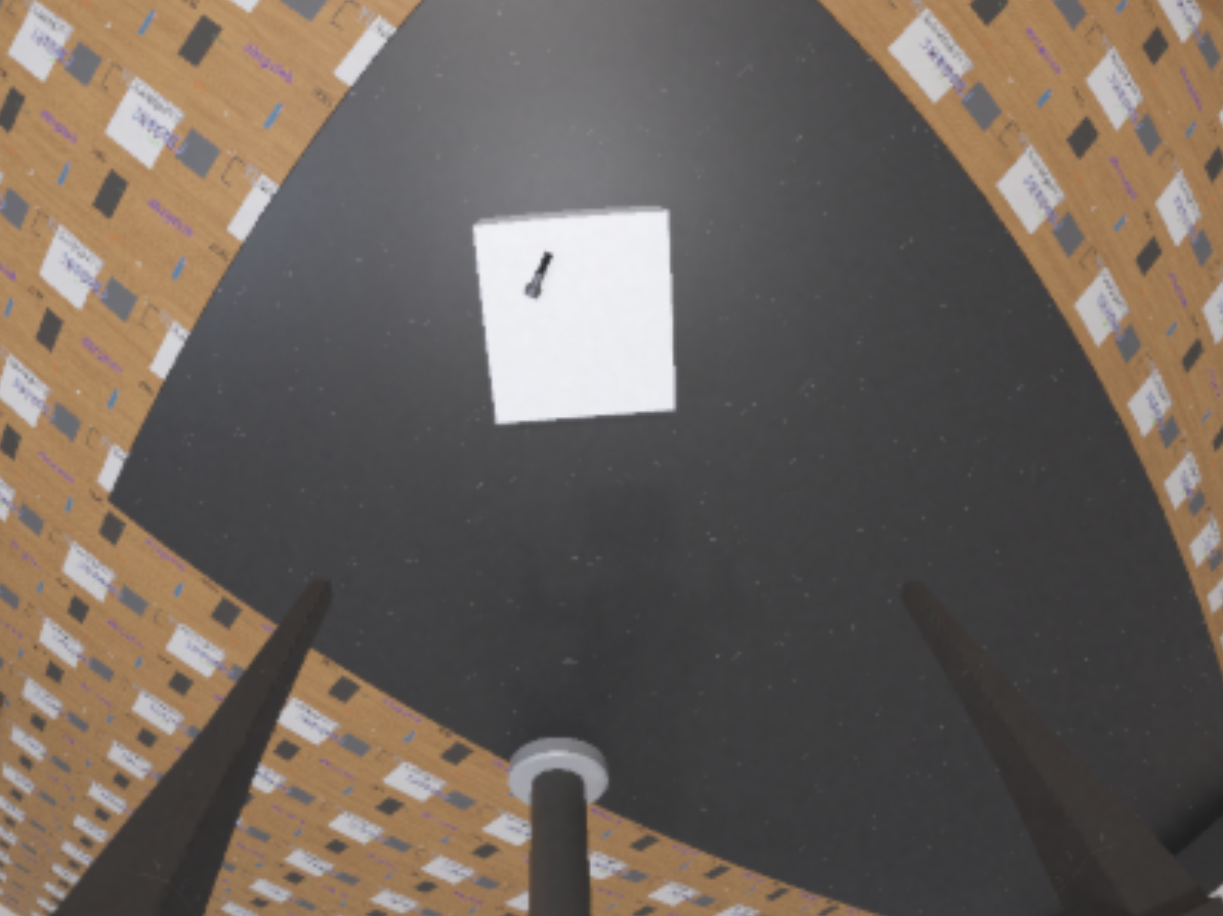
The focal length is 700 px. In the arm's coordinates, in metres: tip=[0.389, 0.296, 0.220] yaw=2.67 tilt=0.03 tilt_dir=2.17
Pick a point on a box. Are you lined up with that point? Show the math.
Box: pixel (579, 311)
Where the gripper would land: (577, 279)
Gap right in the image ≈ 0.001 m
Gap up in the image ≈ -0.018 m
Image right, in the arm's axes = (cos(yaw), sin(yaw)) = (cos(2.67), sin(2.67)) = (-0.891, 0.454)
Image up, in the arm's axes = (-sin(yaw), cos(yaw)) = (-0.454, -0.891)
Move = gap right · image right + gap up · image up = 0.001 · (-0.891, 0.454) + (-0.018) · (-0.454, -0.891) = (0.007, 0.016) m
Target = tip + move = (0.389, 0.296) + (0.007, 0.016) = (0.396, 0.312) m
Distance to move = √(0.007² + 0.016²) = 0.017 m
Lined up (within 0.02 m)? 0.017 < 0.02, so yes
